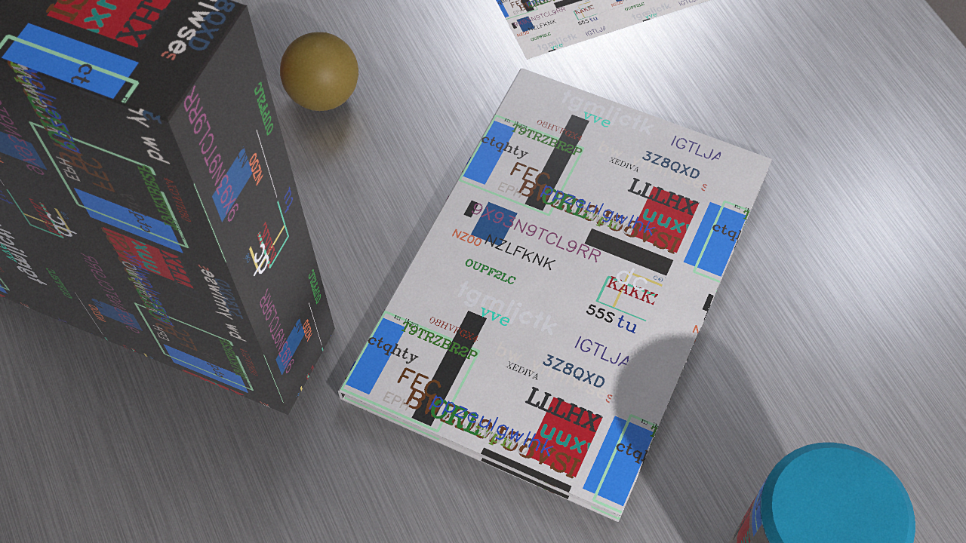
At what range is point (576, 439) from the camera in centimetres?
65.5

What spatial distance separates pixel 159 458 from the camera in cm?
66.6

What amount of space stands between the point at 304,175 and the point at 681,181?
23.0 centimetres

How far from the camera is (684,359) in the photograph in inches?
26.65

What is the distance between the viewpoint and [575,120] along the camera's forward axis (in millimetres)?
755

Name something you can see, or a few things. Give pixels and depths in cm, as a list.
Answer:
- book (560,291): 69.8 cm

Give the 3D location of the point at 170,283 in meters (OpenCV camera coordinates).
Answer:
(-0.147, 0.005, 0.573)

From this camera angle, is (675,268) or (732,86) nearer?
(675,268)

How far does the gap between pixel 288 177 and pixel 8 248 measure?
17.7cm

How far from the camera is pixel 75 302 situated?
0.66m

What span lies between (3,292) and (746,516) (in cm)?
43.4

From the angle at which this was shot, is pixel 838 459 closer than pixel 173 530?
Yes

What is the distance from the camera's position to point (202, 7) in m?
0.46

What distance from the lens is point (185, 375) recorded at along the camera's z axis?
689 mm

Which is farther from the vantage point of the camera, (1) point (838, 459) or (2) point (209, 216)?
(1) point (838, 459)

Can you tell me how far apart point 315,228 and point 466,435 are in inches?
6.54

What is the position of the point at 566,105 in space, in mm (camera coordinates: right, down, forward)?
(52, -104, 760)

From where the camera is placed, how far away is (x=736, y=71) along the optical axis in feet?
2.58
